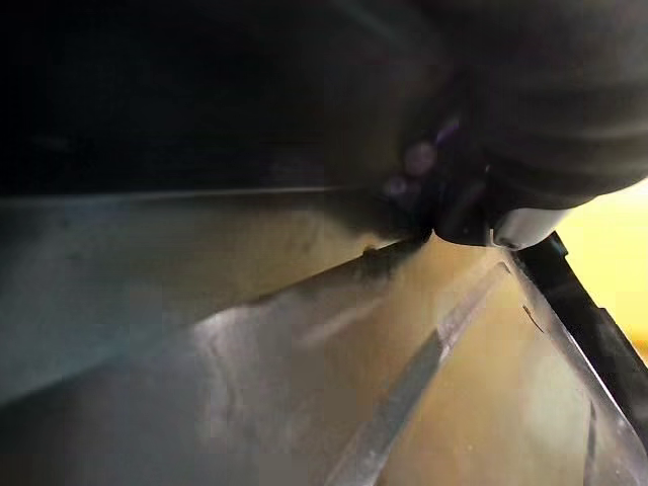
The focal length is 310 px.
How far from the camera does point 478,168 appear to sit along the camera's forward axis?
75mm

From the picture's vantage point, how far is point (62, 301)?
0.03 meters

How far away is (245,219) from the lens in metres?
0.05

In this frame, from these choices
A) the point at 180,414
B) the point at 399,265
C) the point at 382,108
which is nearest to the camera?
the point at 180,414

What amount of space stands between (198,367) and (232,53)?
0.04 metres

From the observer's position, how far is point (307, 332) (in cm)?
5.6

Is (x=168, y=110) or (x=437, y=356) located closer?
(x=168, y=110)

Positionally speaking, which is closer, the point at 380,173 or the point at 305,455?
the point at 305,455

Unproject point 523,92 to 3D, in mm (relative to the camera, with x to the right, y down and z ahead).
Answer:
(32, -27, 52)

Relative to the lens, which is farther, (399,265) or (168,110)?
(399,265)

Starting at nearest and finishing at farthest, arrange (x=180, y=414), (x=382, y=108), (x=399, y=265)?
(x=180, y=414) → (x=382, y=108) → (x=399, y=265)

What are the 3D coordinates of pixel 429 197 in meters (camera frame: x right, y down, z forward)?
(0.029, -0.017, 0.092)

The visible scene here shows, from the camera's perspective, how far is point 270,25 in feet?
0.14

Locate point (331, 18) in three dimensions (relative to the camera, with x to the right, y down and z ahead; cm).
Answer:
(0.0, -3.6, 4.6)

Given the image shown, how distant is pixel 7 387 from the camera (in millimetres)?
27

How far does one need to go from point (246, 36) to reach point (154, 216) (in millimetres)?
28

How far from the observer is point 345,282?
0.227 feet

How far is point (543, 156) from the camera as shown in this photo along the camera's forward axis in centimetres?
6.1

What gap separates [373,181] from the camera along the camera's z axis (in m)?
0.08

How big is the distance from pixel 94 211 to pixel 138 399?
0.02 meters

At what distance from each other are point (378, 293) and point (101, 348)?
0.06 meters

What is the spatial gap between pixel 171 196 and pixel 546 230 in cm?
8.8

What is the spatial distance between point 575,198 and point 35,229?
0.306 ft
